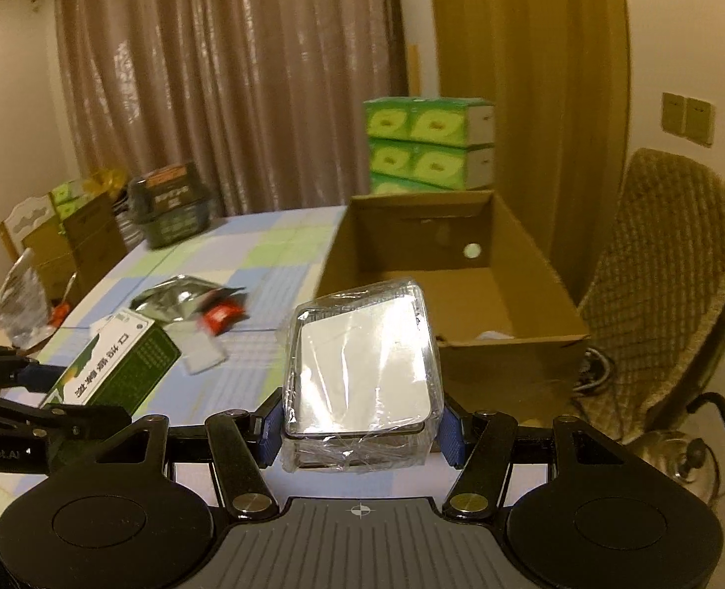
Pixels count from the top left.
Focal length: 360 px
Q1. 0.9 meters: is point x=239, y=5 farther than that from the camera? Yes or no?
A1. yes

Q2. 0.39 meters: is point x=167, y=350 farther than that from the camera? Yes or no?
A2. no

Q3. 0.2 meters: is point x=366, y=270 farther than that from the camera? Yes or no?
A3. yes

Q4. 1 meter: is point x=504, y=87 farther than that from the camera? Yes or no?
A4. no

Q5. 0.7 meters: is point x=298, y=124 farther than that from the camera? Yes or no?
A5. yes

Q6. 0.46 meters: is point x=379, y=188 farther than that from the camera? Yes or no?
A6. yes

